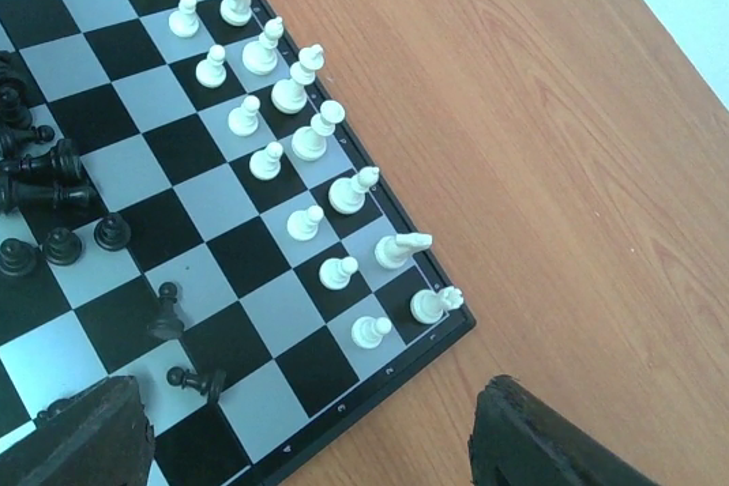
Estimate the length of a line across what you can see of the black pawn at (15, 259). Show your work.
Actual size ≈ 1.5 cm
Opposite edges: (8, 276), (23, 242)
Size in the image = sqrt((23 - 8)^2 + (276 - 242)^2) = 37 px
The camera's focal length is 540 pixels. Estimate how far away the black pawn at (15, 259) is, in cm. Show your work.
Depth = focal length * actual size / size in the image = 540 * 1.5 / 37 = 21.9 cm
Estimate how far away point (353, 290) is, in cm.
27.0
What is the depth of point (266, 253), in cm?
26.1
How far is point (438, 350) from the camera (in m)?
0.28
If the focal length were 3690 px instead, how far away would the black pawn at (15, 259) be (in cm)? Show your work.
Depth = focal length * actual size / size in the image = 3690 * 1.5 / 37 = 149.6 cm
